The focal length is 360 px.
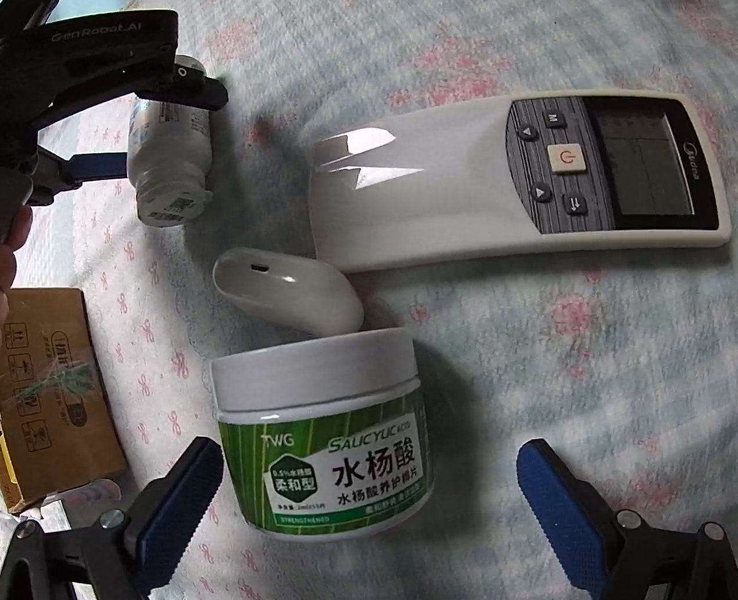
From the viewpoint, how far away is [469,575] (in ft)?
0.37

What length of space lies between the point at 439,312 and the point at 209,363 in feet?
0.40

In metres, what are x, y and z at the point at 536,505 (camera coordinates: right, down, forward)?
(0.053, 0.062, 0.089)

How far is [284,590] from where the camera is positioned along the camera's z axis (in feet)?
0.49

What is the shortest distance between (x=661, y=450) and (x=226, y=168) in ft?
0.77

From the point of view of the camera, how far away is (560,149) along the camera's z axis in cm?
9.5

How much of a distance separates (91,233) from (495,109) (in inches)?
12.22

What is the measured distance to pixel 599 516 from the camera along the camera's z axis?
0.06m

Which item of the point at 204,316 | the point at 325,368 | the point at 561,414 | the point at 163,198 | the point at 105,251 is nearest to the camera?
the point at 325,368

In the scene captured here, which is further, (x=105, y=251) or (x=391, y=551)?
(x=105, y=251)

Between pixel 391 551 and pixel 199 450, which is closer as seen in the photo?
pixel 199 450

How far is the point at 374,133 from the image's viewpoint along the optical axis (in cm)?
12.4

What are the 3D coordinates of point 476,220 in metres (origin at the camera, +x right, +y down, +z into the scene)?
(0.034, -0.026, 0.108)

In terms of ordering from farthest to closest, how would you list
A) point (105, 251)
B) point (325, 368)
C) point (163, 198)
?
point (105, 251), point (163, 198), point (325, 368)

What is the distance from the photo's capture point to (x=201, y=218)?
0.18m

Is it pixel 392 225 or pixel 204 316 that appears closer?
pixel 392 225

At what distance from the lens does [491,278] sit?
12.0 centimetres

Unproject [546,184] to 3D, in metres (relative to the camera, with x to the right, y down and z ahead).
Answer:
(0.055, -0.037, 0.098)

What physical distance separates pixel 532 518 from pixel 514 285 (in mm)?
88

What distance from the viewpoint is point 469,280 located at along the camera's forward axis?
12.4 centimetres

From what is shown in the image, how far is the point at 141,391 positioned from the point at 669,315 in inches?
11.37

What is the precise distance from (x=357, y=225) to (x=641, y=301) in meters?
0.10

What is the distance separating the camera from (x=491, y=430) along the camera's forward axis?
4.62 inches
